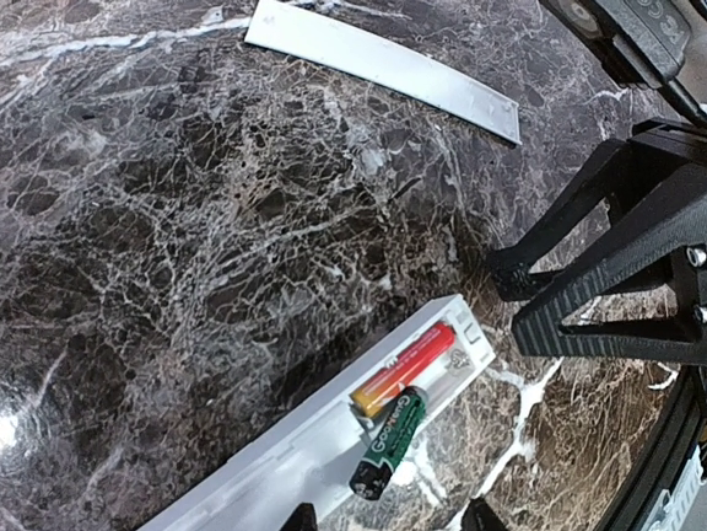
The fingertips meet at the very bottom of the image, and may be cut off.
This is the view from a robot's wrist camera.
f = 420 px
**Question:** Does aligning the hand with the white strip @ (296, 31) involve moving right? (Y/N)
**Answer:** N

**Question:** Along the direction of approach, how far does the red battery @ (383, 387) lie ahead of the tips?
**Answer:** About 5 cm, forward only.

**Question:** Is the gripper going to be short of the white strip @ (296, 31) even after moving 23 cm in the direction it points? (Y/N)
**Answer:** N

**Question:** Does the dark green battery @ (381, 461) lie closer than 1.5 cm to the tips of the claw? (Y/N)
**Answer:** N

